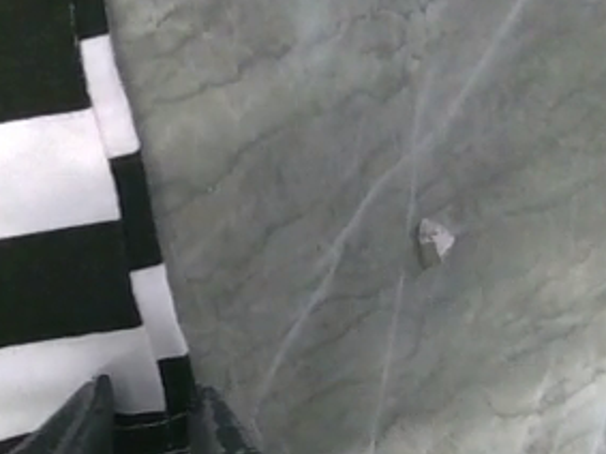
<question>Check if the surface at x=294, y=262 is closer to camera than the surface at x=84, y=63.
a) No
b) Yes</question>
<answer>a)</answer>
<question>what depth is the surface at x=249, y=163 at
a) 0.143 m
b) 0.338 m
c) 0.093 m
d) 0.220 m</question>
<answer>a)</answer>
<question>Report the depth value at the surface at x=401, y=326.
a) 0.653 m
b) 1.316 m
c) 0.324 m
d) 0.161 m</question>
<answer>d)</answer>
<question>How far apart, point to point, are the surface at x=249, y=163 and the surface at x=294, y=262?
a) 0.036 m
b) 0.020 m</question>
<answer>b)</answer>
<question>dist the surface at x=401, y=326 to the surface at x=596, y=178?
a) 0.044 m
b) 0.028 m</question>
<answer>a)</answer>
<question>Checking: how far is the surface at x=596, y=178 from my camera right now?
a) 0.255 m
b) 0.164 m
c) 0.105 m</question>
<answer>b)</answer>
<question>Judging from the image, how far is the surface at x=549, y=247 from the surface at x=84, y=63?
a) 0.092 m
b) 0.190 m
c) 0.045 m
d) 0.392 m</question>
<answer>a)</answer>
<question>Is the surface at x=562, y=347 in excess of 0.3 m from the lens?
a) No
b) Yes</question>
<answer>a)</answer>
